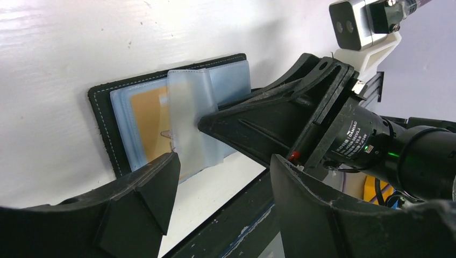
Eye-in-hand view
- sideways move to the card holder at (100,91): Left by 8 centimetres.
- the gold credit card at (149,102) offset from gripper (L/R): Left by 6 centimetres.
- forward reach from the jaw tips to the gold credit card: 5 centimetres.
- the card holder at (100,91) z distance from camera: 15 centimetres.
